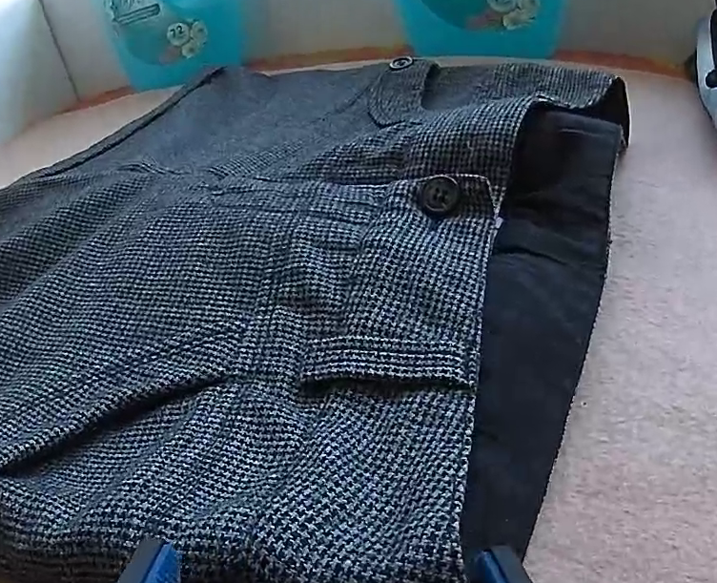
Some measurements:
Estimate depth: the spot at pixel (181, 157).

Around 33.9 cm.

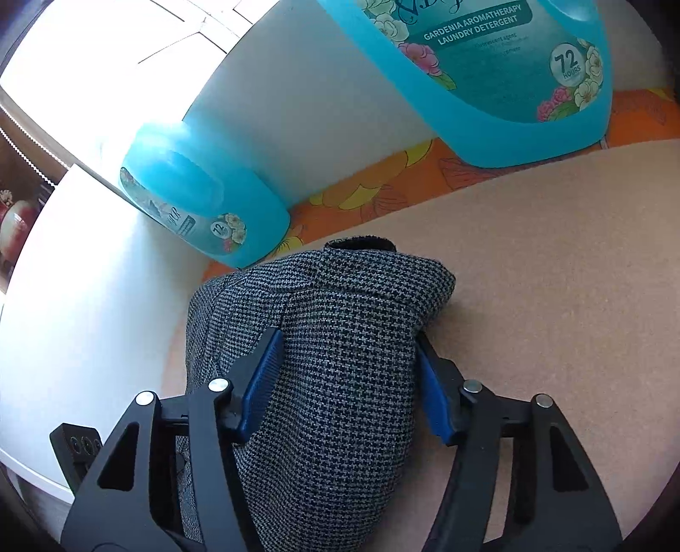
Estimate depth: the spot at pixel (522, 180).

Around 12.6 cm.

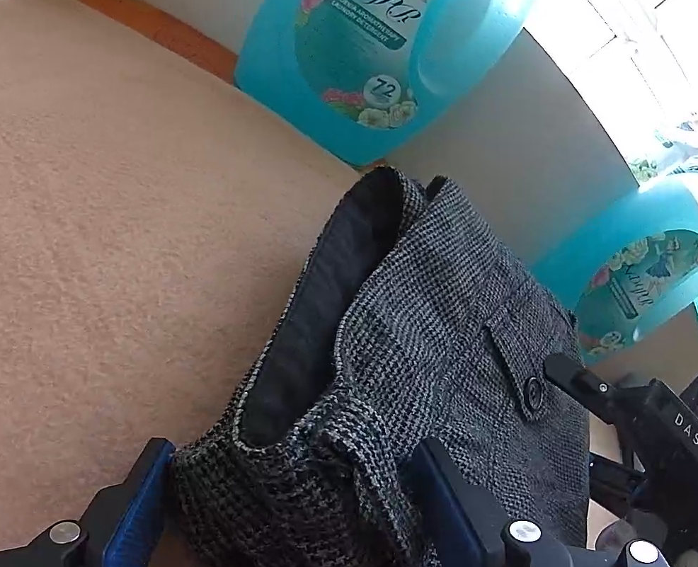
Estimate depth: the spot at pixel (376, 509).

Around 8.7 cm.

